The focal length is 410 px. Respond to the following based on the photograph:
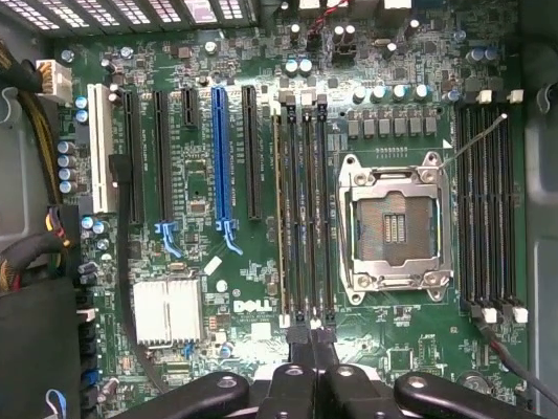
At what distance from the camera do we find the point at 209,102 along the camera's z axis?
288mm

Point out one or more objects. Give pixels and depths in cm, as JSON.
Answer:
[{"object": "empty processor socket", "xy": [392, 224], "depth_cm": 28.1}, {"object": "motherboard", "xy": [196, 177], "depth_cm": 28.9}]

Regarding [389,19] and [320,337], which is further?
[389,19]

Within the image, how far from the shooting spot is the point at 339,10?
274 millimetres

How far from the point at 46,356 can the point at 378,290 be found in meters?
0.21

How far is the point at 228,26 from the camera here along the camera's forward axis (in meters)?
0.29

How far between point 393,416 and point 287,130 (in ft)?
0.73

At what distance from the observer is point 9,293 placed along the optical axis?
215 millimetres

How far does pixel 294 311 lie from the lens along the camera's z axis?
0.28m

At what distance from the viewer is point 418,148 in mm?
282

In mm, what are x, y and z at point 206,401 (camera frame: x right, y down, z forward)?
(-16, 43, 91)

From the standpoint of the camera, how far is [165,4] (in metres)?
0.25

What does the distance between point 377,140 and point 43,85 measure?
22.1cm

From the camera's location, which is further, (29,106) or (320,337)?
(29,106)

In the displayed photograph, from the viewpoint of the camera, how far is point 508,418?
83 mm

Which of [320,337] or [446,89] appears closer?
[320,337]

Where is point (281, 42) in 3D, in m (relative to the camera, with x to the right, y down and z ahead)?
(0.002, -0.115, 0.285)

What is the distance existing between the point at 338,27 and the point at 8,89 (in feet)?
0.68
